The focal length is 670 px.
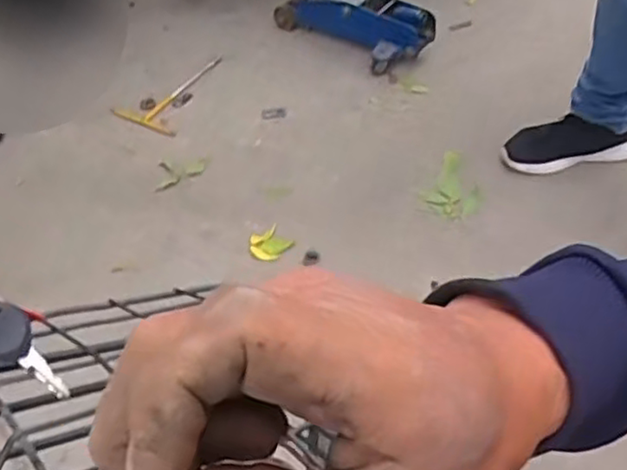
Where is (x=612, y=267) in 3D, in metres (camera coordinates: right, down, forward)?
(0.119, 0.013, 0.264)

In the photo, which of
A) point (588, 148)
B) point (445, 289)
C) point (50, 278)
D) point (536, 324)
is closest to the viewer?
point (536, 324)

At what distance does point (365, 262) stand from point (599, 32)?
0.553 meters

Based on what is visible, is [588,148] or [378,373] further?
[588,148]

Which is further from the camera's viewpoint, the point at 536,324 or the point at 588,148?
the point at 588,148

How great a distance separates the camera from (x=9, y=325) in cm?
33.4

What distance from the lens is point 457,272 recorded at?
119.4cm

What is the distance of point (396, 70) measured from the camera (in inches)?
58.55

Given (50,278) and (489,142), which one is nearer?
(50,278)

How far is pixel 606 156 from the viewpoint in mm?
1291

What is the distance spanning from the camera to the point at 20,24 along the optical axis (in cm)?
149.0

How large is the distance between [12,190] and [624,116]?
1.175 metres

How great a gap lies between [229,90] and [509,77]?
0.619 m

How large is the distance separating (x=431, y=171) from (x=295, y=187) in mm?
265

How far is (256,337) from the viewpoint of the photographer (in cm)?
13.8

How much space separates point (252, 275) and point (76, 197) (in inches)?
15.84

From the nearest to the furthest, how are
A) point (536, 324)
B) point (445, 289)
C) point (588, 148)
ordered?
point (536, 324)
point (445, 289)
point (588, 148)

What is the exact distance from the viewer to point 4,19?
1.473 metres

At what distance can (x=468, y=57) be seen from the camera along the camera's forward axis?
1.524 m

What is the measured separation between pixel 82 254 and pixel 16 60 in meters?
0.603

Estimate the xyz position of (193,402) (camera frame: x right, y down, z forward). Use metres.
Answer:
(-0.024, 0.034, 0.136)

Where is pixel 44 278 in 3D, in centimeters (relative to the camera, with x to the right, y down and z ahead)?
(-45.1, 7.2, 114.3)

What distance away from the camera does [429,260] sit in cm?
119.0
